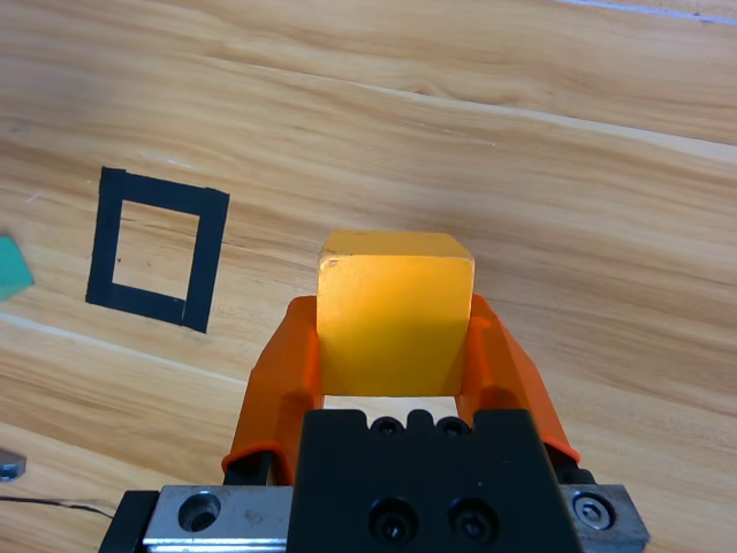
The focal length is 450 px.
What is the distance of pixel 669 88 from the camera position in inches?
10.28

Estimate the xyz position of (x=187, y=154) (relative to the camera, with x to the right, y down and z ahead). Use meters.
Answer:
(-0.127, -0.092, 0.316)

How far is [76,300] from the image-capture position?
344 millimetres

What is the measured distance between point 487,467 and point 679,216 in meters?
0.269

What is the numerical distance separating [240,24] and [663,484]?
40.9 cm

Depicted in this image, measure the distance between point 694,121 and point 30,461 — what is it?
1.765 ft

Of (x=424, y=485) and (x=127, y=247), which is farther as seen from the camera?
(x=127, y=247)

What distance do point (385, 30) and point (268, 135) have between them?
0.100m

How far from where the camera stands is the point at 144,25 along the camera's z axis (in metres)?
0.311

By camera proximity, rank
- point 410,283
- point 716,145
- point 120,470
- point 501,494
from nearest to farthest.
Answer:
point 501,494
point 410,283
point 716,145
point 120,470

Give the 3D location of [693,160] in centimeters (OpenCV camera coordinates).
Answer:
(19.2, -7.4, 26.3)

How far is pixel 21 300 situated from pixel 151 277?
0.385 ft

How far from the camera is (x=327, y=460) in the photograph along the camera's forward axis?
0.073 metres

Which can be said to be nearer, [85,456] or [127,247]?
[127,247]

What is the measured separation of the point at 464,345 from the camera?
0.411 feet

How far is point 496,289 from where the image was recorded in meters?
0.291

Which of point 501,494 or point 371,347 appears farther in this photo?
point 371,347

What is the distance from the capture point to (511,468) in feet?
0.233

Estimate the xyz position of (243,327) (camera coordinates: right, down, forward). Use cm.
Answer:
(-8.9, 3.0, 32.3)

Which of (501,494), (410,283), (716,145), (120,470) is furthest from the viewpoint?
(120,470)

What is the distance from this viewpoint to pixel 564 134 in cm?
27.4

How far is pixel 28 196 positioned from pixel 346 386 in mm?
345

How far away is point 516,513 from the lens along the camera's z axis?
6.4cm
